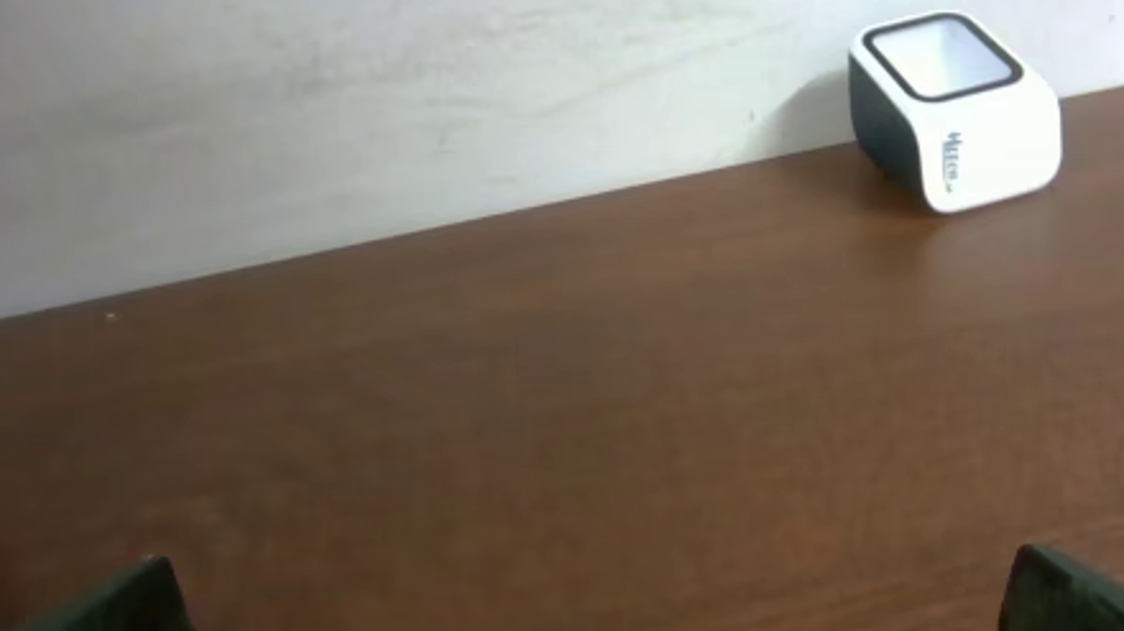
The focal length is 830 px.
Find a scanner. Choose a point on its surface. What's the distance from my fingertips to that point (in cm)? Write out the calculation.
Where the fingertips would meet: pixel (593, 598), depth ~ 9.5 cm
Scanner: pixel (954, 111), depth ~ 48.0 cm
Forward = object depth - fingertip depth = 48.0 - 9.5 = 38.5 cm
Right of the fingertips ~ 20.6 cm
Down from the fingertips ~ -14.6 cm
Distance = sqrt(forward**2 + right**2 + down**2) = sqrt(38.5**2 + 20.6**2 + (-14.6)**2) = 46.0 cm
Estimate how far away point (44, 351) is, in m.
0.586
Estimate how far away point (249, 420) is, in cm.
46.1
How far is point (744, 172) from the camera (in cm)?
61.3
